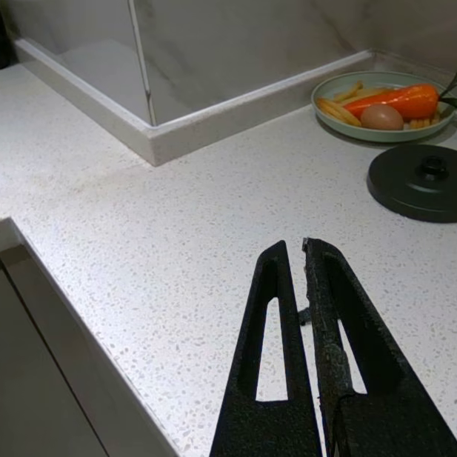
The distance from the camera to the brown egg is 61.9 centimetres.
